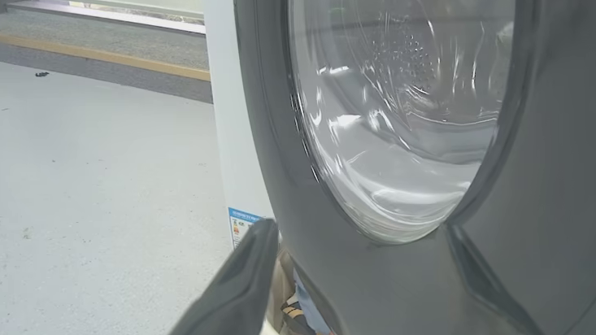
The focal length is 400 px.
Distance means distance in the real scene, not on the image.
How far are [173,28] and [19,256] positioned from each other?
41.41 inches

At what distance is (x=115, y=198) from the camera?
3.218 feet

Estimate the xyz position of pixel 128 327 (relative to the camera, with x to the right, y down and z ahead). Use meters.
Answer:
(-0.268, 0.257, 0.671)

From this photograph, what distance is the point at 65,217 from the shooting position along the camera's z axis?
3.010ft

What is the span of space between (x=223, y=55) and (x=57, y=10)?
1585mm

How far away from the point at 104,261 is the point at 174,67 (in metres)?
0.82

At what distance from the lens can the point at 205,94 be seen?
1472 mm

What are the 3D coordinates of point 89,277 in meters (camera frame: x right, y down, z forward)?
(-0.370, 0.199, 0.766)

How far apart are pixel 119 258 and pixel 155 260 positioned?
6.8 centimetres

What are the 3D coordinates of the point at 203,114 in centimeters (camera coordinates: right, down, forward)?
(-30.4, -17.0, 138.5)

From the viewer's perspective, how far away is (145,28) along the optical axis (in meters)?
1.65

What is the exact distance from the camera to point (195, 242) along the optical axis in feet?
2.78

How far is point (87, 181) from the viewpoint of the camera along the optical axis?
1.04 m

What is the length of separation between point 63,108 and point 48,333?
936 mm

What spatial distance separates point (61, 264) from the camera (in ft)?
2.62

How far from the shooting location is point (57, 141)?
120.8 cm

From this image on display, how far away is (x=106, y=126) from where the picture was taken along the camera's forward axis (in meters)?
1.30
